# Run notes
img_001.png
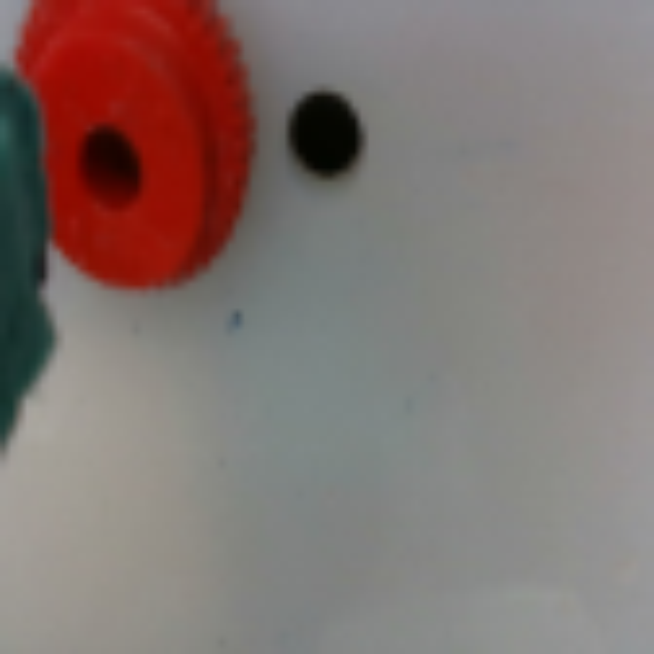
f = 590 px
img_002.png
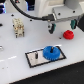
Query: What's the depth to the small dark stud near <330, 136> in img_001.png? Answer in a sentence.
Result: The depth at the small dark stud near <330, 136> in img_001.png is 7.6 inches.
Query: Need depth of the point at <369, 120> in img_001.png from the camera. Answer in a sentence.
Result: The point at <369, 120> in img_001.png appears at a camera distance of 7.4 inches.
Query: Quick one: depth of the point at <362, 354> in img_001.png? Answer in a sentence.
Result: From where the picture was taken, the point at <362, 354> in img_001.png is about 8.4 inches away.
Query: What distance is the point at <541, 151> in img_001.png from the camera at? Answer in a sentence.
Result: Looking through the camera, the point at <541, 151> in img_001.png is about 7.3 inches away.
